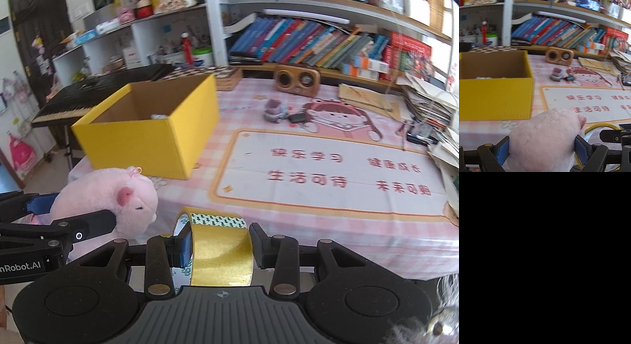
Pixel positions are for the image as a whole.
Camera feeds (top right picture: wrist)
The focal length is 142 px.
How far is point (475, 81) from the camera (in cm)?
26.7
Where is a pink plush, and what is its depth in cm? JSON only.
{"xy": [545, 143], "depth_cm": 12.1}
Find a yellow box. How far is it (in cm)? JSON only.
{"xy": [484, 94], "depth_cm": 28.9}
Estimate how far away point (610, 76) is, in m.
0.696
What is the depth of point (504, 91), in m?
0.296
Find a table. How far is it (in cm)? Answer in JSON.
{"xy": [467, 134], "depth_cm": 30.1}
